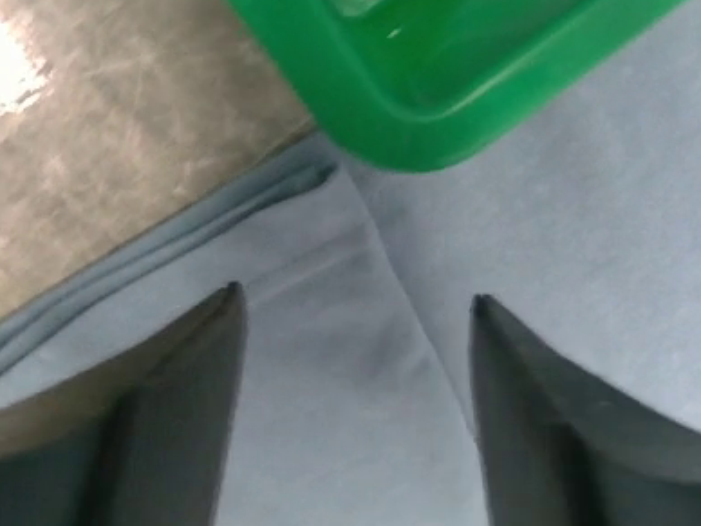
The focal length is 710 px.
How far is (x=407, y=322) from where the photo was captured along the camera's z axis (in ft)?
0.683

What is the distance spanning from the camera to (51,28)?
15.2 cm

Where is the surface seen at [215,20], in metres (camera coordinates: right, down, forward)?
(-0.030, -0.055, 0.158)

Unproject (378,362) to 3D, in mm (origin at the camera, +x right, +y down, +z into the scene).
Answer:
(9, 29, 213)

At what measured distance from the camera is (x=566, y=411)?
0.086 m

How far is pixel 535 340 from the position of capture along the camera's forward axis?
0.116 m

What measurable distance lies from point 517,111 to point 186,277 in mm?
102

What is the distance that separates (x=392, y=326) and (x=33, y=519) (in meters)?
0.148

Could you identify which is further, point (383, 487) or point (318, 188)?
point (383, 487)

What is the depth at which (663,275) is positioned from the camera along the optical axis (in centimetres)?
22.1

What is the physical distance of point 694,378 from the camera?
0.246 meters

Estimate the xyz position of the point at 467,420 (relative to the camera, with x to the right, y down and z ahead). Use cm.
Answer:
(3.8, 5.1, 23.1)

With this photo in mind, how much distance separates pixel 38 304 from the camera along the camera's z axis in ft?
0.595

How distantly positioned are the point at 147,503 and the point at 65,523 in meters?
0.024

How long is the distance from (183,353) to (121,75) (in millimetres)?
80

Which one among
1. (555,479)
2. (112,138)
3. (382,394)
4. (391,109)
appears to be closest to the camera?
(555,479)

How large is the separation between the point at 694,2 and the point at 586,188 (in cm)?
5.7

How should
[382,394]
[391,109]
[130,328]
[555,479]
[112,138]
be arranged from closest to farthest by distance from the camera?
[555,479] < [391,109] < [112,138] < [130,328] < [382,394]

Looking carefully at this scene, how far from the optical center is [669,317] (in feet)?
0.754

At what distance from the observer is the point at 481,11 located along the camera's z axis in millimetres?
139

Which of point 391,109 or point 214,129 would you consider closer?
point 391,109

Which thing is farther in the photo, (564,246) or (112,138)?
(564,246)

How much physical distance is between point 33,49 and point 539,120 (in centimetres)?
12.4
